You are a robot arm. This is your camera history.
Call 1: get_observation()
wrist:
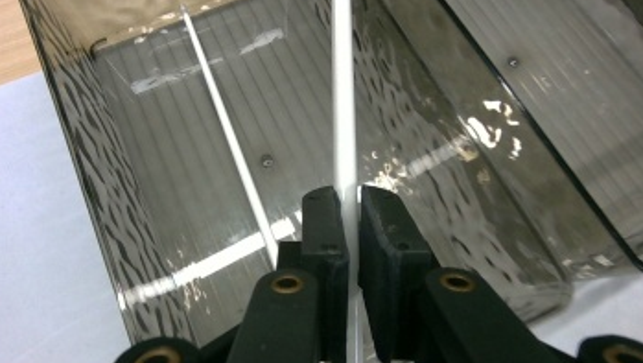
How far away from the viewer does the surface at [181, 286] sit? About 214 mm
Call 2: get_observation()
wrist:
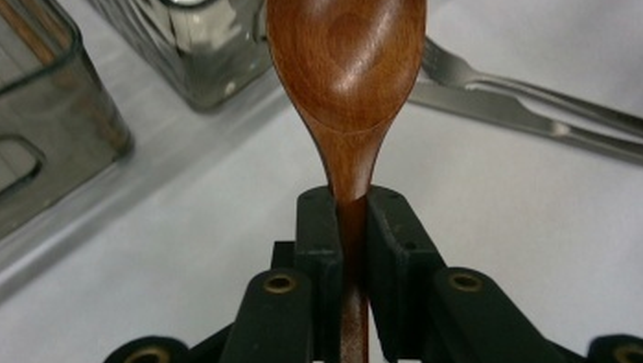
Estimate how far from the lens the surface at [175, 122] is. About 200 mm
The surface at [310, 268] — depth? About 73 mm
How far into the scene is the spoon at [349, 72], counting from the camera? About 88 mm
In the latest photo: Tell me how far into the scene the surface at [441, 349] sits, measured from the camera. About 67 mm
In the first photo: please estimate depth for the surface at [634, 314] About 222 mm
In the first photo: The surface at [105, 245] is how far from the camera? About 148 mm
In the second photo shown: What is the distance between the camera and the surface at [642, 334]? About 208 mm
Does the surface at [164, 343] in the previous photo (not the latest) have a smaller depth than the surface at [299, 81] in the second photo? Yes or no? Yes
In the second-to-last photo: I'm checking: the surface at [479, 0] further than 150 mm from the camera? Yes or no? Yes
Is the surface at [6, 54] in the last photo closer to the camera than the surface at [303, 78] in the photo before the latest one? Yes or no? Yes
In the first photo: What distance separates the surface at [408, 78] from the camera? About 213 mm
